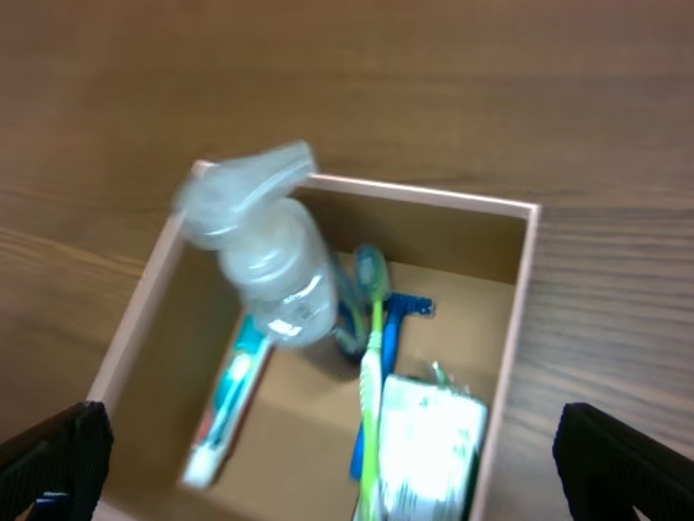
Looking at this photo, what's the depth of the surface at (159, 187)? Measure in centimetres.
41.8 cm

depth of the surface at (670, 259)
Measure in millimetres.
287 mm

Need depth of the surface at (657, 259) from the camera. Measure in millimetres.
288 mm

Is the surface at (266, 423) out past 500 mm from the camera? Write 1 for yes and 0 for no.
0

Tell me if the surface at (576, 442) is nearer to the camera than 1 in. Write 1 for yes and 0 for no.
0

